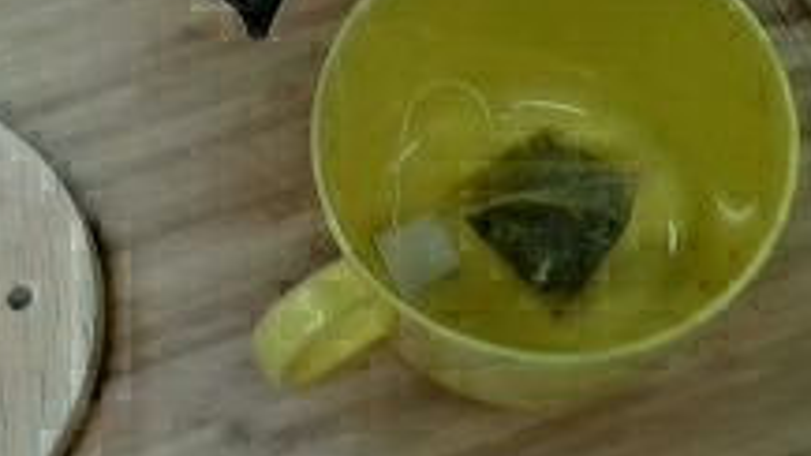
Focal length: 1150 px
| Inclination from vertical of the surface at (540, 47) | 6° |
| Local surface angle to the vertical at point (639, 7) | 2° |
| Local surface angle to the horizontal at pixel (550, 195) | 8° |
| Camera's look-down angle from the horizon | 69° |
